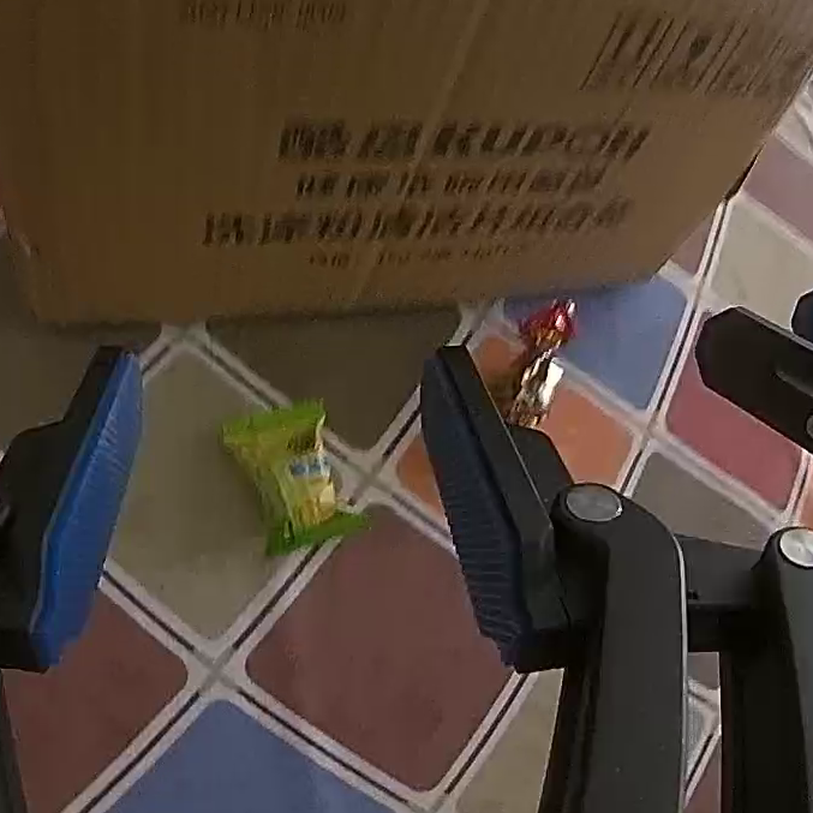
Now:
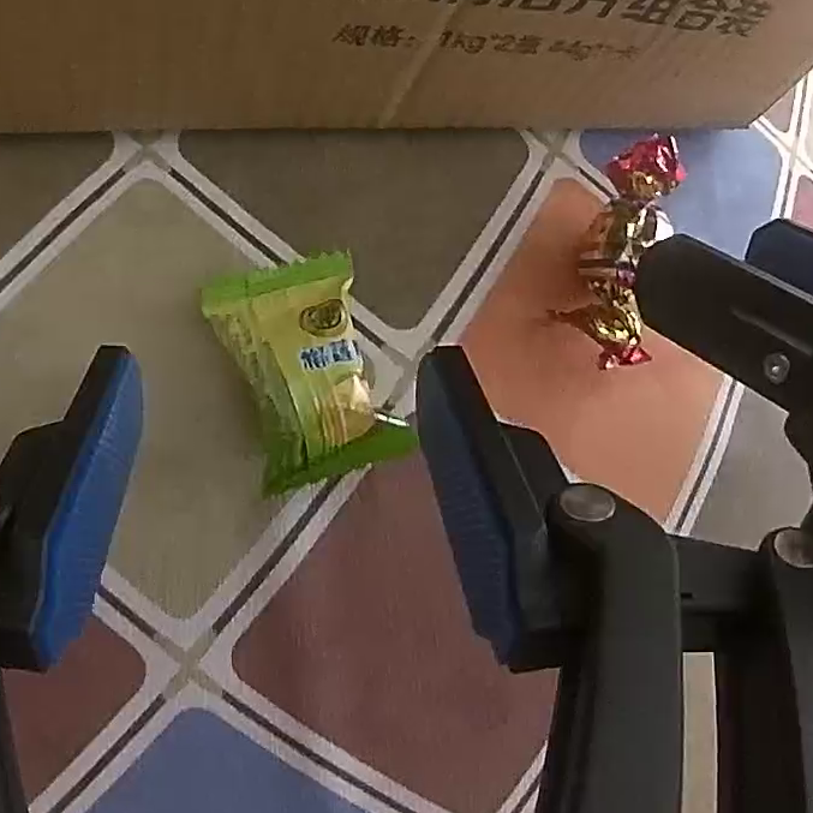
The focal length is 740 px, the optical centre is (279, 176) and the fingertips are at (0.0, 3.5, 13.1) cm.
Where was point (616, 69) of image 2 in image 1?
[517, 259]
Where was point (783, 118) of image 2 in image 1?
[692, 263]
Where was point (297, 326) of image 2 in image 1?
[286, 449]
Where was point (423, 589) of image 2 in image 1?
[375, 623]
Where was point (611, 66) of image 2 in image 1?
[513, 258]
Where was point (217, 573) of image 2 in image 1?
[235, 611]
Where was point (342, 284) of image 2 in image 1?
[317, 421]
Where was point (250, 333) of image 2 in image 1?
[255, 454]
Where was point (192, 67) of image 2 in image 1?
[214, 283]
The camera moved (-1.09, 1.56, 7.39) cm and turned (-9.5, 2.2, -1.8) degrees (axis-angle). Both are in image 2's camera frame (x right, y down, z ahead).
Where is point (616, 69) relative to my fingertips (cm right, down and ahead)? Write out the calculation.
Same point in image 1: (517, 259)
Lens distortion: too large to triangulate
Depth: about 15.8 cm
Right of the camera: about 7.8 cm
Down from the camera: about -2.5 cm
Offset = (right, down, depth) - fingertips = (7.8, -2.5, 15.8) - (0.0, 3.5, 13.1) = (7.8, -6.0, 2.7) cm
Between the fingers? no
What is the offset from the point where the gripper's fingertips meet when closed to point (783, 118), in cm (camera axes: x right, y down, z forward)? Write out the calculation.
Same point in image 1: (692, 263)
Lens distortion: too large to triangulate
Depth: about 21.4 cm
Right of the camera: about 17.6 cm
Down from the camera: about -2.0 cm
Offset = (right, down, depth) - fingertips = (17.6, -2.0, 21.4) - (0.0, 3.5, 13.1) = (17.6, -5.5, 8.3) cm
Between the fingers? no
